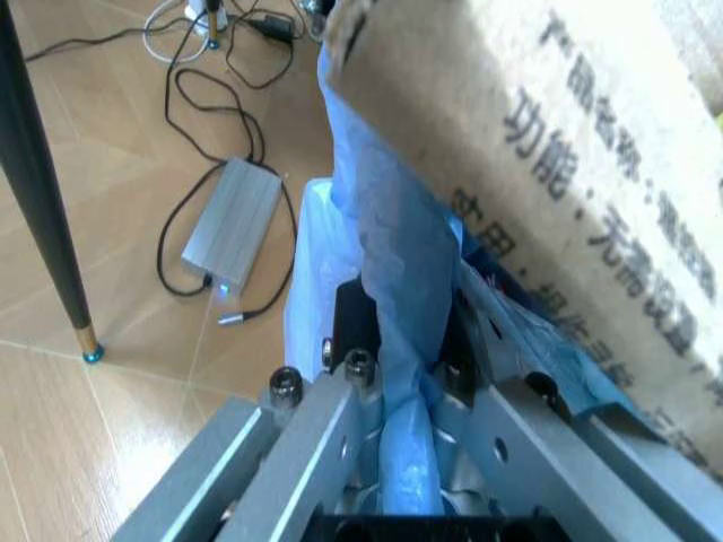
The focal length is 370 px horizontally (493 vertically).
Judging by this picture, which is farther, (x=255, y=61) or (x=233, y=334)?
(x=255, y=61)

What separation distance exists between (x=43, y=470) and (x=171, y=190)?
483 millimetres

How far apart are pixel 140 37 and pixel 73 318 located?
73.0 centimetres

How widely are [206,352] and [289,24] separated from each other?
0.853 metres

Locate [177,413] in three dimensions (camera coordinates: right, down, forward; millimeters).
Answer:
(-347, 203, 698)

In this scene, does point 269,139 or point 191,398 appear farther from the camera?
point 269,139

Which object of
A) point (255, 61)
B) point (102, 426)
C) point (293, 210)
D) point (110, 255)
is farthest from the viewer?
point (255, 61)

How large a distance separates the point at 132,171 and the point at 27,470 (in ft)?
1.648

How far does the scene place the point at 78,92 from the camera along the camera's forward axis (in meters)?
0.918

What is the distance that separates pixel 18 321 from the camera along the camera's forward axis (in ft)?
2.266

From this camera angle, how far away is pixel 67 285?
1.742 feet

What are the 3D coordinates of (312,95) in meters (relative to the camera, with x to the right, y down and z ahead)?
(-0.143, -0.405, 1.115)

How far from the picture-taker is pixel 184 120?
96.2 centimetres

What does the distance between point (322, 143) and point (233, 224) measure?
339 mm

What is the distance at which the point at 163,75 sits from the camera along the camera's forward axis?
39.46 inches

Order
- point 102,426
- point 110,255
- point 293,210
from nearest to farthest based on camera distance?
1. point 102,426
2. point 110,255
3. point 293,210

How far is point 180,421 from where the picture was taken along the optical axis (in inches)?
27.33

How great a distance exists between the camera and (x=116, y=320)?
0.735m

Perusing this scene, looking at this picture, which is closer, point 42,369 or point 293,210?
point 42,369

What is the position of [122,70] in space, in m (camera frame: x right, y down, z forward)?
(-0.636, -0.407, 0.975)

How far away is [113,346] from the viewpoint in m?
0.715

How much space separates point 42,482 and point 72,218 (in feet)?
1.349

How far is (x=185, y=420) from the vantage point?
696 millimetres
